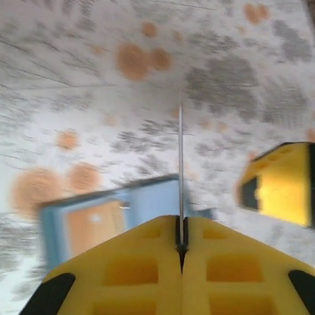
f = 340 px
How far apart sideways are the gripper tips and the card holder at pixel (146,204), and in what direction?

left by 30 millimeters

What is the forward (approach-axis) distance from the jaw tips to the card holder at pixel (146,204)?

approximately 188 millimeters

